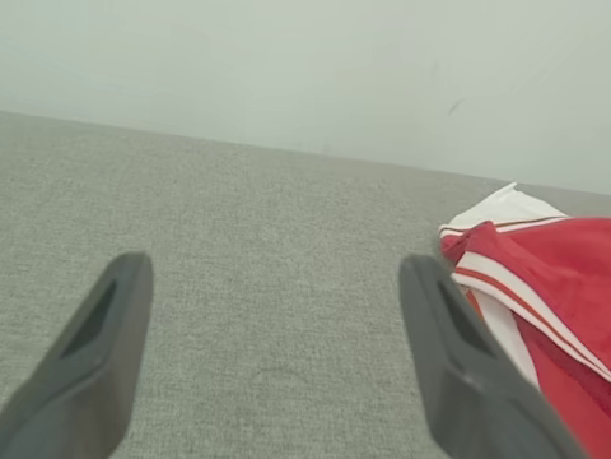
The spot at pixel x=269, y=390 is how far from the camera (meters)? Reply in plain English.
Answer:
The spot at pixel x=269, y=390 lies at roughly 0.238 m from the camera.
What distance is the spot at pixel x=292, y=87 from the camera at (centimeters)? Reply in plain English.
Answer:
Along the camera's viewing axis, the spot at pixel x=292, y=87 is 62.7 cm out.
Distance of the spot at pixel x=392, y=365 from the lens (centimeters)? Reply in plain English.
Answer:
The spot at pixel x=392, y=365 is at a depth of 26.4 cm.
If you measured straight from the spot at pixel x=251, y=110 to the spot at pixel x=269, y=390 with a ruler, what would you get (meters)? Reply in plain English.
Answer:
The vector from the spot at pixel x=251, y=110 to the spot at pixel x=269, y=390 has a length of 0.438 m.
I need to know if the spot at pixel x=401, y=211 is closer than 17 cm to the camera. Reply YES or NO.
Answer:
NO
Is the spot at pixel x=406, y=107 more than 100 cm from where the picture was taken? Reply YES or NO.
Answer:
NO
